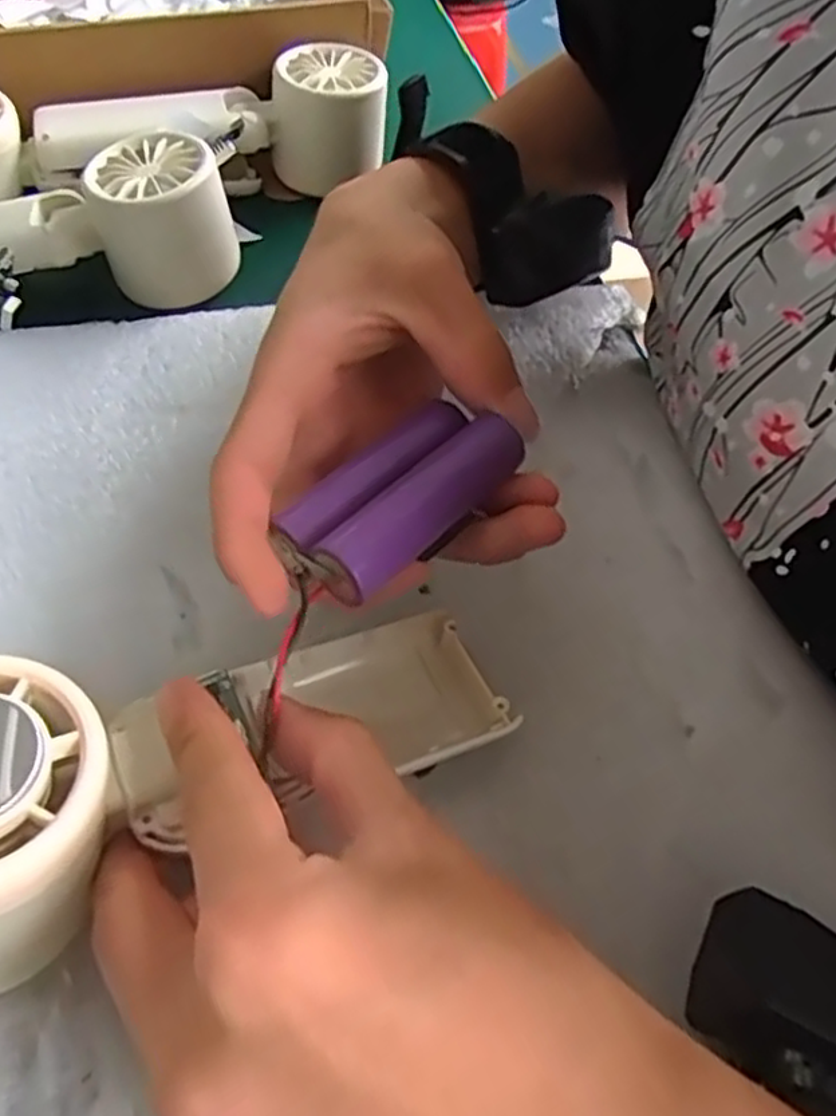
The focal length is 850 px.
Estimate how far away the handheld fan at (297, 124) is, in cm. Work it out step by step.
Edge pixels: (33, 112), (384, 128)
Actual span: about 17.0 cm
Span in pixels = sqrt((384 - 33)^2 + (128 - 112)^2) = 351 px
Distance from the camera = focal length * actual span / span in pixels = 850 * 17.0 / 351 = 41.2 cm
